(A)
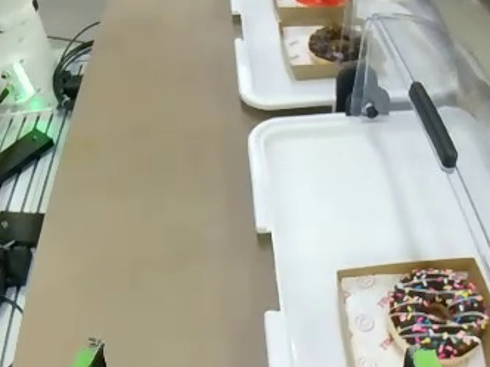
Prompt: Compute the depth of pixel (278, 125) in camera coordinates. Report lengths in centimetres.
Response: Roughly 67.3 centimetres from the viewpoint.

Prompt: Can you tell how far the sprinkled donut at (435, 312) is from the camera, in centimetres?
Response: I'd estimate 45.5 centimetres.

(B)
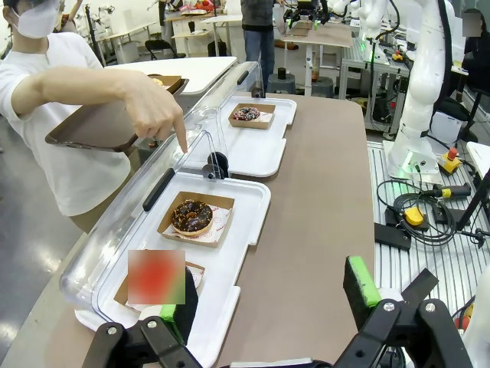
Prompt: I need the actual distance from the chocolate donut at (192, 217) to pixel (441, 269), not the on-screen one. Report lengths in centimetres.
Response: About 68.7 centimetres.

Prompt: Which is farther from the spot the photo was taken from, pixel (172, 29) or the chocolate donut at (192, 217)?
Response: Pixel (172, 29) is more distant.

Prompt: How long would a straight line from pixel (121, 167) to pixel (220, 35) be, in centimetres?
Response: Estimated: 369.2 centimetres.

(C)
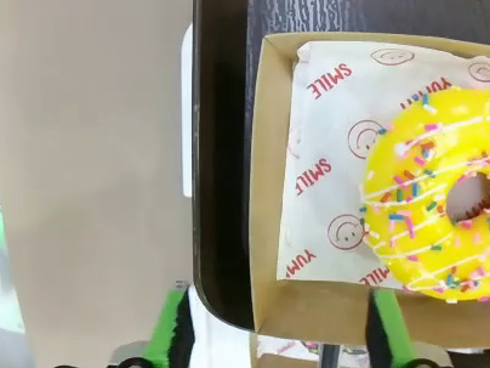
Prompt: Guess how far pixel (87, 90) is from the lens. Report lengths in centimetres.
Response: I'd estimate 44.0 centimetres.

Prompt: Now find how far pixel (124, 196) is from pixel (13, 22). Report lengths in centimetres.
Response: Straight line: 24.2 centimetres.

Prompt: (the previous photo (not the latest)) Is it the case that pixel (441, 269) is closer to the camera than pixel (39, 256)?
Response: yes

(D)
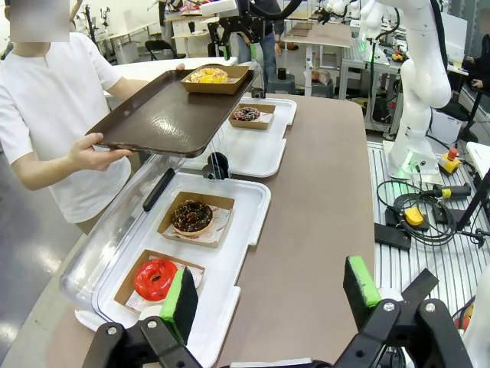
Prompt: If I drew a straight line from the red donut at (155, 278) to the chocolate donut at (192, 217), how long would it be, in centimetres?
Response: Roughly 16.5 centimetres in a straight line.

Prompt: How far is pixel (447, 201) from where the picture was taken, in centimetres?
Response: It's 76.8 centimetres away.

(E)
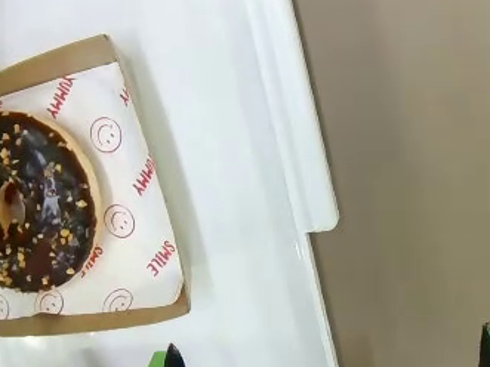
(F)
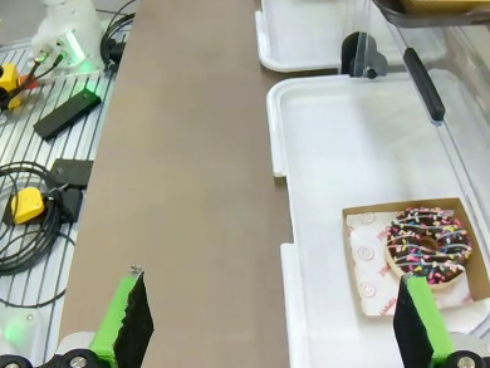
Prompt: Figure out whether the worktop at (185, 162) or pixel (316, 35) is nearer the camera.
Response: Should be the worktop at (185, 162).

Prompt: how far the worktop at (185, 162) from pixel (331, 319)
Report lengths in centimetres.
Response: About 28.9 centimetres.

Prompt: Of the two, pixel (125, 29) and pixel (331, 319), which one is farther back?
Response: Pixel (125, 29) is further.

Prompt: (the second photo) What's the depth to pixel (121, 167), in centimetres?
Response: I'd estimate 76.3 centimetres.

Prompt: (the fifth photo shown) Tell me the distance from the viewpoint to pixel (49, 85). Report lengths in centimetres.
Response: Approximately 24.4 centimetres.

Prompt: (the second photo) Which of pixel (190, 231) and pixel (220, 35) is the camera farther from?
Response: Pixel (220, 35) is further.

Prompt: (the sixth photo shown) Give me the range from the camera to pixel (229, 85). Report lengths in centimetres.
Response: Somewhere near 70.8 centimetres.

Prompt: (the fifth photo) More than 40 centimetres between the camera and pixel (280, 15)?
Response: no

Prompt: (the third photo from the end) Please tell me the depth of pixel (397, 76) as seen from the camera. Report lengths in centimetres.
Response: Depth: 224.3 centimetres.

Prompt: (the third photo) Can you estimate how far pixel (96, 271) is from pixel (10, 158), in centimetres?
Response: Approximately 17.1 centimetres.

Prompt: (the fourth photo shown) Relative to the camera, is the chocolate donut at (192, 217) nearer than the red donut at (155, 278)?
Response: no

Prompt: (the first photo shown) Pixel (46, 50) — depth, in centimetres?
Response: Pixel (46, 50) sits about 102.8 centimetres away.

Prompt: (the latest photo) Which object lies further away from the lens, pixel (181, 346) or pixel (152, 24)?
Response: Pixel (152, 24) is deeper.

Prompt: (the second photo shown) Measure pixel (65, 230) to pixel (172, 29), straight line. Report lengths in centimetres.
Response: Around 358.7 centimetres.

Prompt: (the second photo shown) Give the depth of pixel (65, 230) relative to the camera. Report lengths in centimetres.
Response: Somewhere near 169.7 centimetres.

